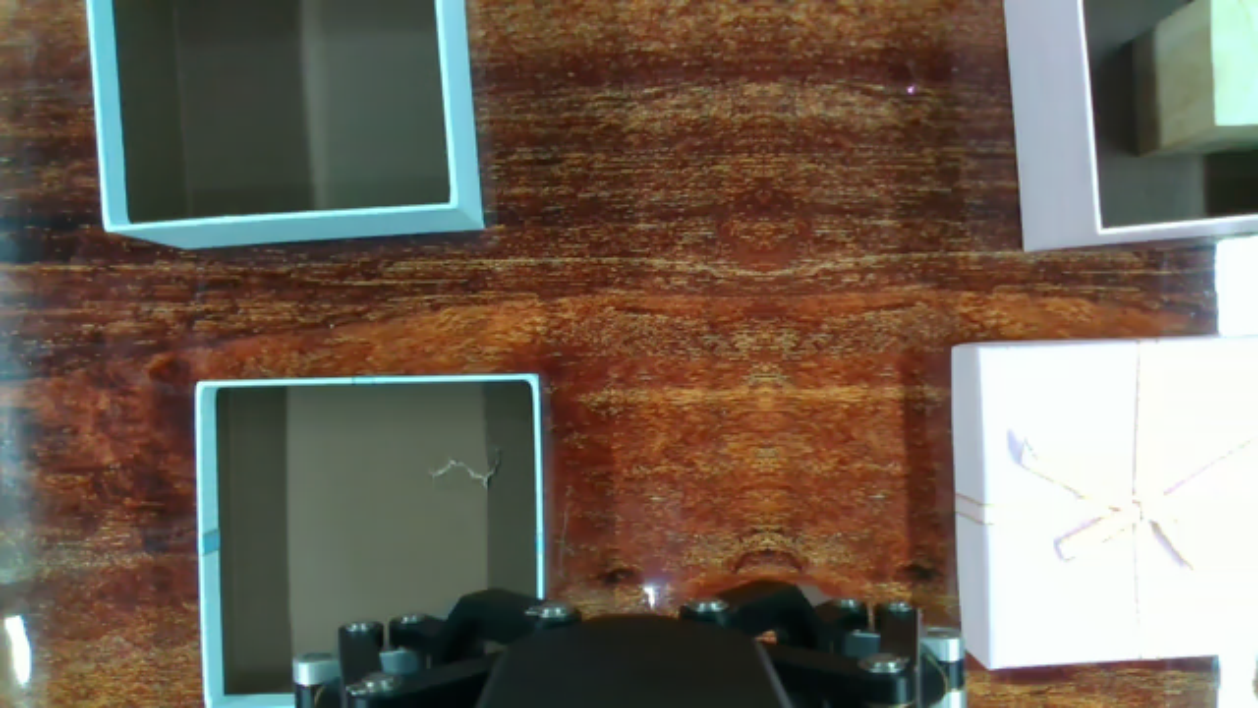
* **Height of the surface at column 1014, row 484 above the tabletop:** 35 millimetres
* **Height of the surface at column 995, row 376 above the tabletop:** 36 millimetres
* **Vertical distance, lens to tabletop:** 446 millimetres
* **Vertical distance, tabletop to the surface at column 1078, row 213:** 60 millimetres
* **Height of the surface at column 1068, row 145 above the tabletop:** 56 millimetres
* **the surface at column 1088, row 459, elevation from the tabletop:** 35 millimetres
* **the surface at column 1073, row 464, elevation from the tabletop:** 35 millimetres
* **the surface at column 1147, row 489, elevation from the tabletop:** 35 millimetres
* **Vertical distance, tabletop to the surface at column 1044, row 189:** 30 millimetres
